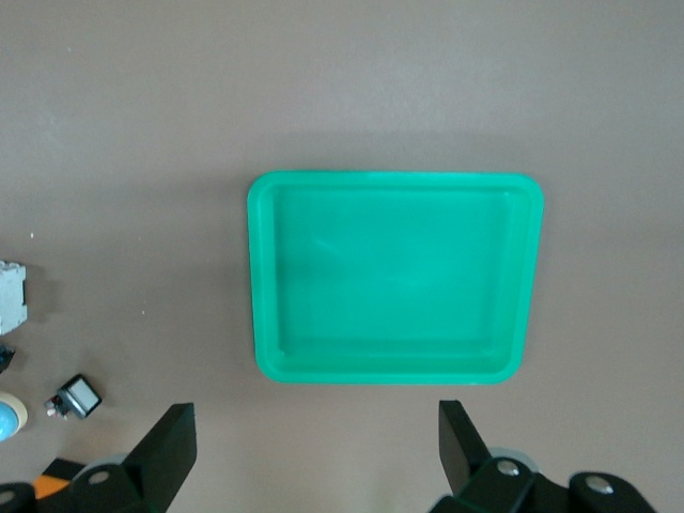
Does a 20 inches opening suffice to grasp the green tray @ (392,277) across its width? Yes
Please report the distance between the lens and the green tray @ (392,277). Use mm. Depth: 515 millimetres.
